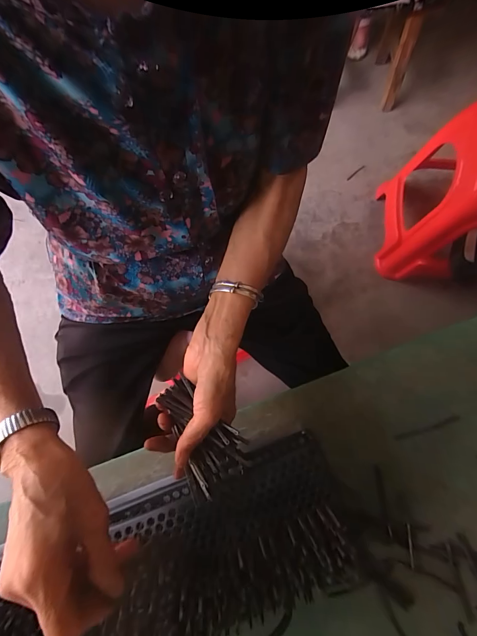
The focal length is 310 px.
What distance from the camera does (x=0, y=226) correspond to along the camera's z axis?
0.30 metres

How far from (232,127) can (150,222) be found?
118 mm

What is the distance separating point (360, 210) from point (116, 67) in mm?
1167

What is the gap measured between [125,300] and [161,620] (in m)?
0.36

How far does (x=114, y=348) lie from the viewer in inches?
20.56

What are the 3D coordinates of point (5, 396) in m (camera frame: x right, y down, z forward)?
(-0.203, 0.069, 0.272)

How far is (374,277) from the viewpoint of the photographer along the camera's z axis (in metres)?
1.10

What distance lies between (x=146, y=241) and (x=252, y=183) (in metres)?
0.14

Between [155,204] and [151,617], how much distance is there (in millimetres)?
400

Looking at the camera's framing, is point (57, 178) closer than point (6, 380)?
Yes

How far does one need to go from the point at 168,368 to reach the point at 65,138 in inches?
18.93

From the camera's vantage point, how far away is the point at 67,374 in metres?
0.51

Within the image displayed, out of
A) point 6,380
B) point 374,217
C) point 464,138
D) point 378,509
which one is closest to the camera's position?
point 6,380

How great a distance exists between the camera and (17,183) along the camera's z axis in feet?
0.80

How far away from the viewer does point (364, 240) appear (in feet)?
3.76

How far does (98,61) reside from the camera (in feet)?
0.58

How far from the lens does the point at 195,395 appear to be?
31.5cm

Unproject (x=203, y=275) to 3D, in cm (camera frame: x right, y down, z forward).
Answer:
(-4.7, -5.8, 41.9)

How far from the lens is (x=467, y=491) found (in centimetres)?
43.4

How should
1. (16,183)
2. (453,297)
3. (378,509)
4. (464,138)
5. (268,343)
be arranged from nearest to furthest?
(16,183), (378,509), (268,343), (464,138), (453,297)

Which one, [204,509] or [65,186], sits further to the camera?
[204,509]

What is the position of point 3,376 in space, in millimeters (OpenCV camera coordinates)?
(-218, 54, 288)

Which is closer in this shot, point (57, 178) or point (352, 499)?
point (57, 178)
